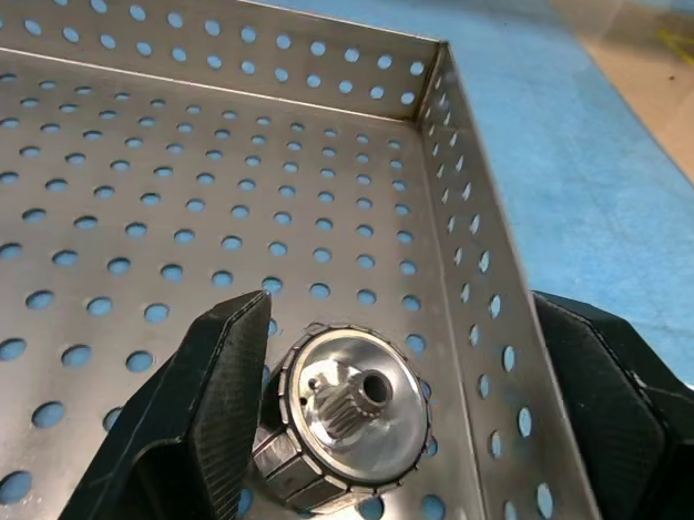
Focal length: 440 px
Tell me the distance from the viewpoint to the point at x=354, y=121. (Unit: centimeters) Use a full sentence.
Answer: Measured from the camera, the point at x=354, y=121 is 20.8 centimeters away.
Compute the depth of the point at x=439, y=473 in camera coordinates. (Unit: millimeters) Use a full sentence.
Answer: The point at x=439, y=473 is at a depth of 114 millimeters.
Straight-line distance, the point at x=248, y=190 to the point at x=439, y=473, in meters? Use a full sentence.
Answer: Taking depth into account, the point at x=248, y=190 and the point at x=439, y=473 are 0.115 meters apart.
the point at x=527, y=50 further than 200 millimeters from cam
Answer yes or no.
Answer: Yes.
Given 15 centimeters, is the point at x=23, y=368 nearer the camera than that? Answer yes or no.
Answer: Yes.
